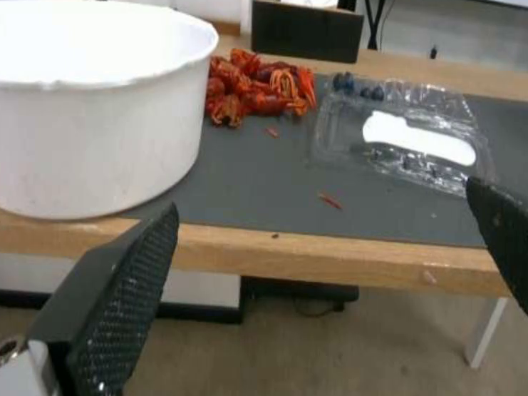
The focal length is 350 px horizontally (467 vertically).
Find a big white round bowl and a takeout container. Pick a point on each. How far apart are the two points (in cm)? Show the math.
Big white round bowl: at (70, 97), depth: about 21.1 cm
Takeout container: at (402, 134), depth: about 39.0 cm
Difference across the image: about 26.1 cm
Depth difference = 39.0 - 21.1 = 17.9 cm
Straight-line distance = sqrt(difference across the image^2 + depth difference^2) = sqrt(26.1^2 + 17.9^2) = 31.6 cm
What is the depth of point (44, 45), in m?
0.35
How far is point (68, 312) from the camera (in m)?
0.07
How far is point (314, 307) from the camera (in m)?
1.30
